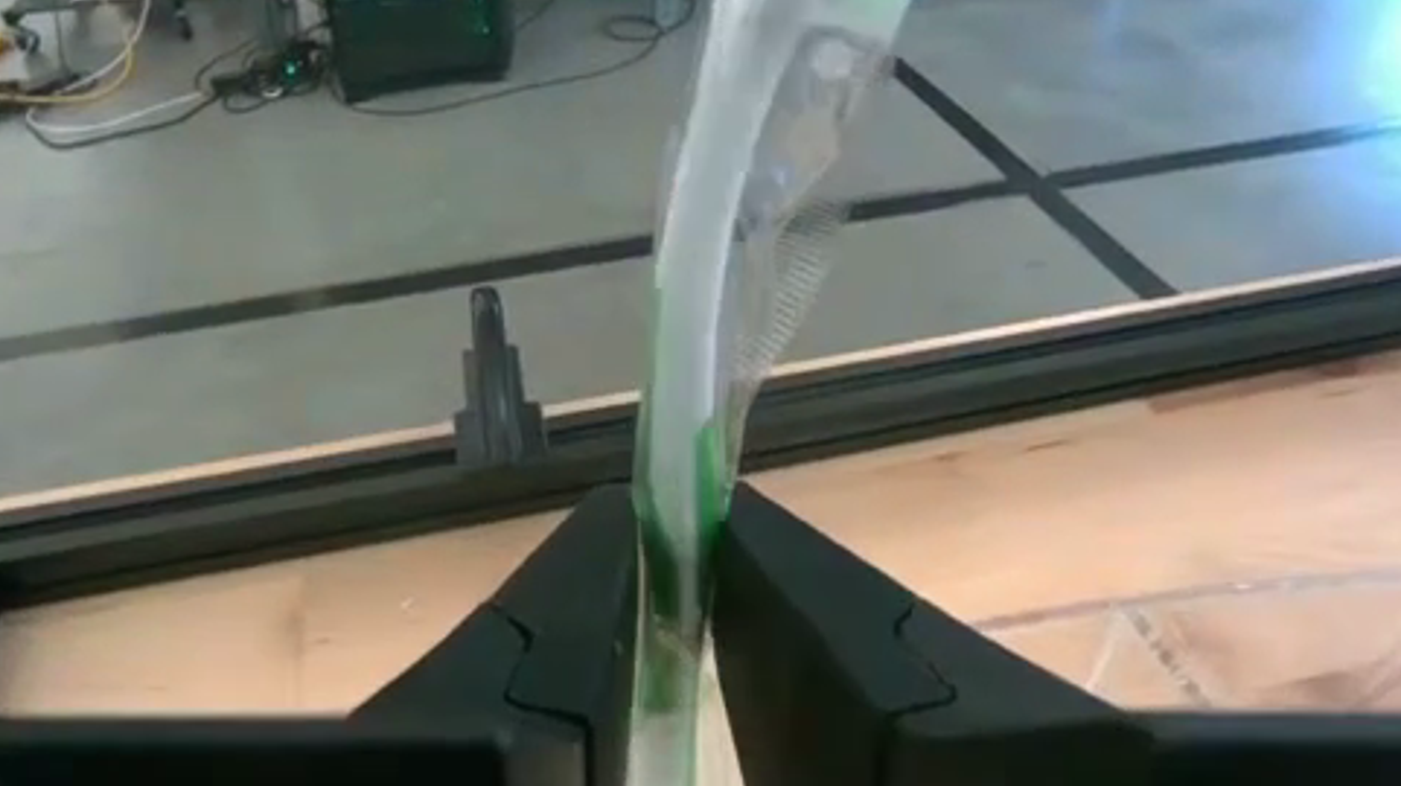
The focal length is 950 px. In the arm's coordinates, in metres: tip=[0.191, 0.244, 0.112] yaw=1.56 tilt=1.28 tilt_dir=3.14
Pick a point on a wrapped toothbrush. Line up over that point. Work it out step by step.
Wrapped toothbrush: pixel (776, 170)
Where the gripper would land: (678, 519)
Gap right in the image ≈ 0.008 m
Gap up in the image ≈ 0.003 m
Image right, in the arm's axes = (cos(yaw), sin(yaw)) = (cos(1.56), sin(1.56)) = (0.011, 1.000)
Image up, in the arm's axes = (-sin(yaw), cos(yaw)) = (-1.000, 0.011)
Move = gap right × image right + gap up × image up = 0.008 × (0.011, 1.000) + 0.003 × (-1.000, 0.011) = (-0.003, 0.008) m
Target = tip + move = (0.191, 0.244) + (-0.003, 0.008) = (0.188, 0.252) m
Length of the move = √((-0.003)² + 0.008²) = 0.009 m
Lined up before moving (within 0.02 m)? 0.009 < 0.02, so yes
